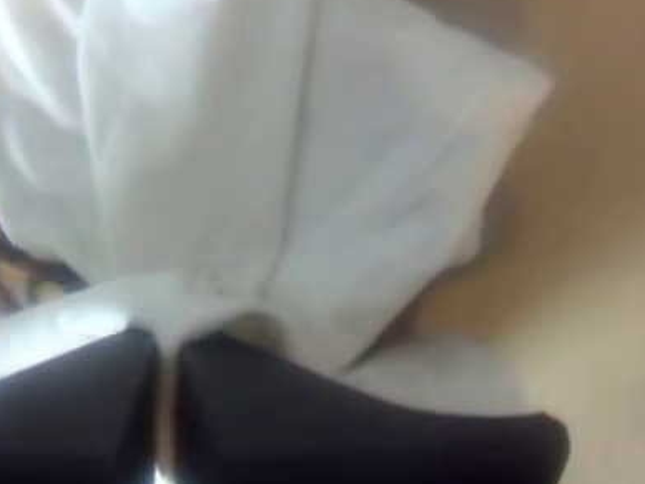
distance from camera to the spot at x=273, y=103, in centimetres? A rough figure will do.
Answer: 14 cm
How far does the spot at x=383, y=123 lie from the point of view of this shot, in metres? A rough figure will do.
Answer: 0.15 m
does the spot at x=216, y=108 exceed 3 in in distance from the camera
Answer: yep
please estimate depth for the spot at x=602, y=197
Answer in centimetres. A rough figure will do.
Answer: 16 cm
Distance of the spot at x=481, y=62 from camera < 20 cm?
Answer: yep
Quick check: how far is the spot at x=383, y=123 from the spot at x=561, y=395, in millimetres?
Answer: 116 mm
